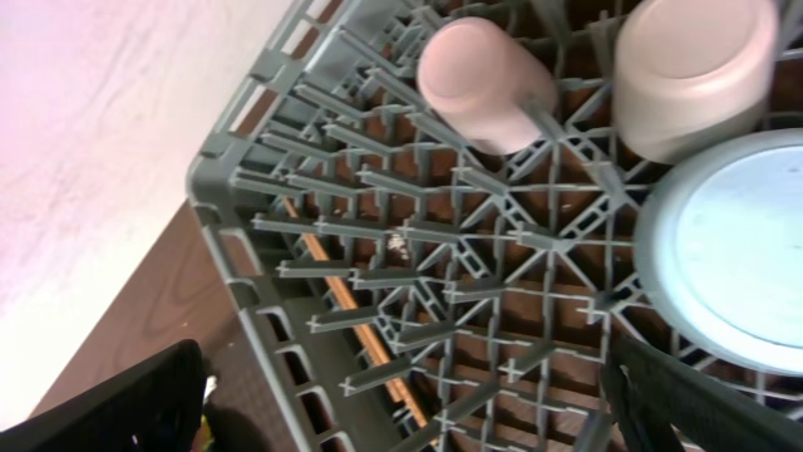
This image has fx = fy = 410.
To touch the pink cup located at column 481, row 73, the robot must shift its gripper forty-six millimetres to the right, fifty-three millimetres up and one hundred seventy-two millimetres forward.
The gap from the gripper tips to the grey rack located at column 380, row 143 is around two hundred ninety-two millimetres.
